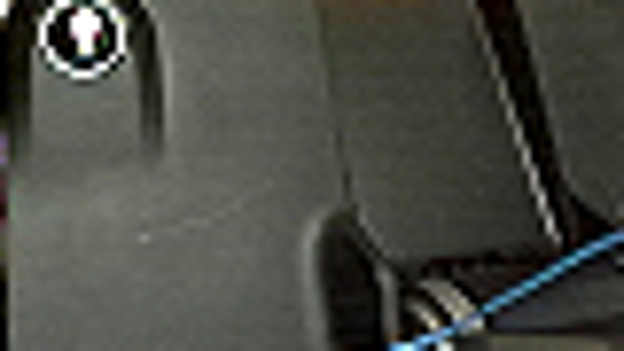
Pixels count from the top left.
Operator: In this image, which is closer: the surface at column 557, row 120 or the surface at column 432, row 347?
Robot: surface at column 432, row 347
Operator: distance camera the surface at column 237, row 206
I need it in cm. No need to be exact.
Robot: 48
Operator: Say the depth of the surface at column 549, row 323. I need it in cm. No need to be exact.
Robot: 42
